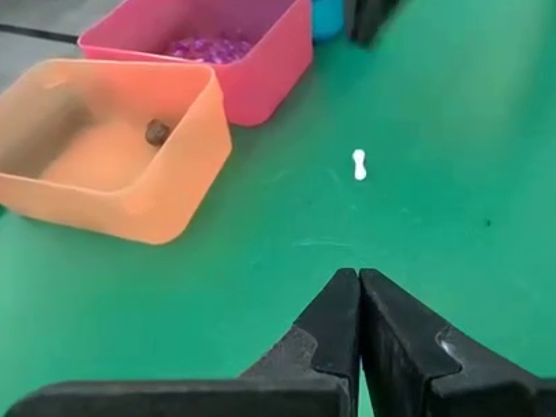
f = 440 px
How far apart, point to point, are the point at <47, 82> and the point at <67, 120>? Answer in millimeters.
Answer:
~37 mm
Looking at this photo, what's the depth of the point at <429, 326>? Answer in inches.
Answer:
~2.8 in
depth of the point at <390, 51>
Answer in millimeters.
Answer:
~418 mm
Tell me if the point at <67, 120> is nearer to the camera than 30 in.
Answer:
yes
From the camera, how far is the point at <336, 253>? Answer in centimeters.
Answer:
~28.1 cm
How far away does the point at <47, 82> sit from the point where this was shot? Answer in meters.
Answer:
~0.406 m
